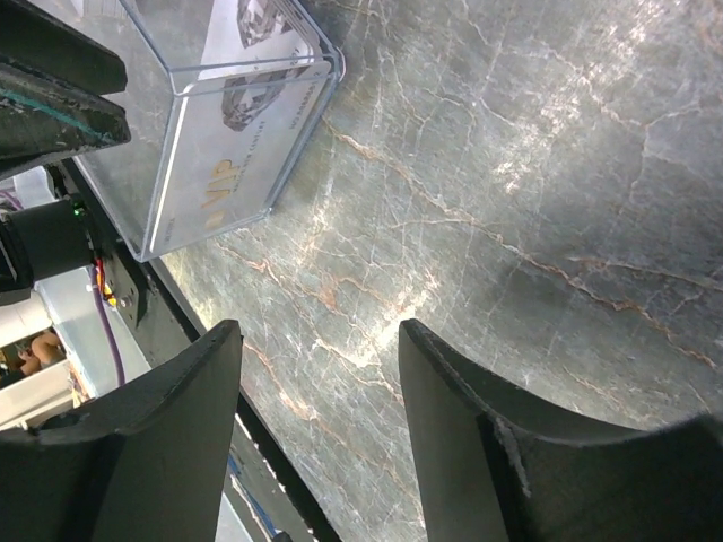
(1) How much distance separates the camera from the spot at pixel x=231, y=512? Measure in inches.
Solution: ~16.5 inches
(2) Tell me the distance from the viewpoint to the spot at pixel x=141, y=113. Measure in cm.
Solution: ~28.6 centimetres
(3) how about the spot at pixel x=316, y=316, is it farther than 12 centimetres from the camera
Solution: yes
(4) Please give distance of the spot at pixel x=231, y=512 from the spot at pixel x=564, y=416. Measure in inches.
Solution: ~16.4 inches
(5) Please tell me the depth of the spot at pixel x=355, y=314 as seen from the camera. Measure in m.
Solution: ~0.203 metres
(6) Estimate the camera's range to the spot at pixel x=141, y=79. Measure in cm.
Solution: ~27.1 centimetres
